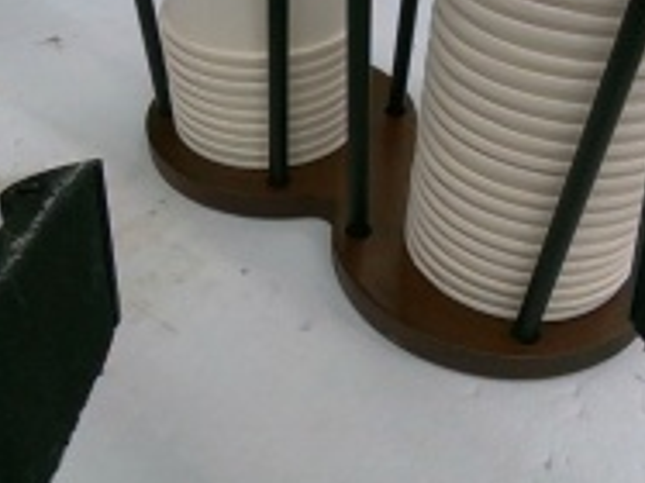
- What is the depth separation between the spot at 619,343 and the spot at 212,77, the farther of the two?
- about 0.033 m
- Check which of the spot at 46,415 and the spot at 415,367 is farther from the camera.
- the spot at 415,367
- does the spot at 539,91 sit further than 0.3 m away from the lens
- no
- Of the spot at 129,298 and the spot at 432,415, which has the smaller depth?
- the spot at 432,415
- how far away is the spot at 212,77 from the spot at 619,343
- about 0.153 m
- How far do you reckon the spot at 539,91 is from the spot at 46,415?
- about 0.131 m
- How far is the spot at 129,298 from the spot at 432,415?
- about 0.102 m
